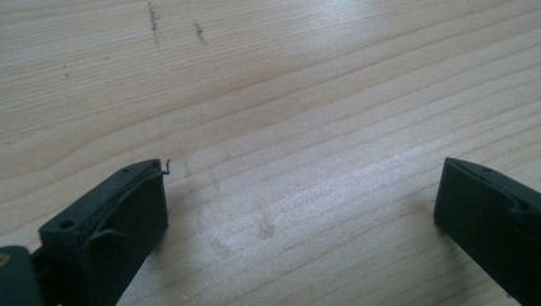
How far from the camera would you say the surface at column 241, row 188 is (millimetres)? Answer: 105 millimetres
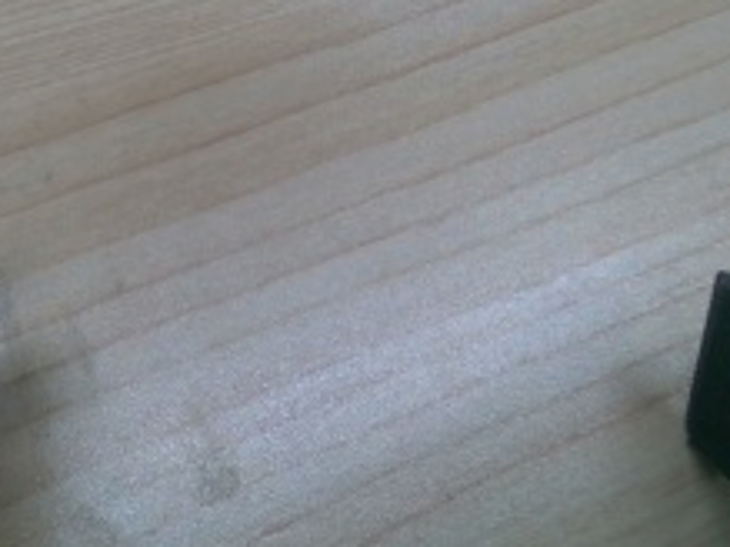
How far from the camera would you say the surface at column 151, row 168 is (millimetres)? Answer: 114 millimetres
